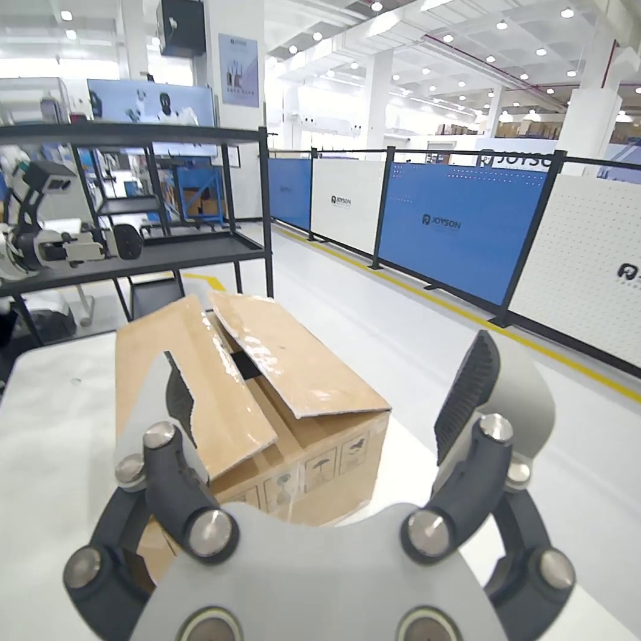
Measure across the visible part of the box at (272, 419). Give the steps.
Actual span ≈ 37.4 cm
Edges: (130, 323), (373, 487)
Apparent span = sqrt((373 - 130)^2 + (487 - 323)^2) = 293 px
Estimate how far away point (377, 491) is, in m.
0.382
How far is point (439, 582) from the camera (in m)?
0.052
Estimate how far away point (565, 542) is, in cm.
88.8
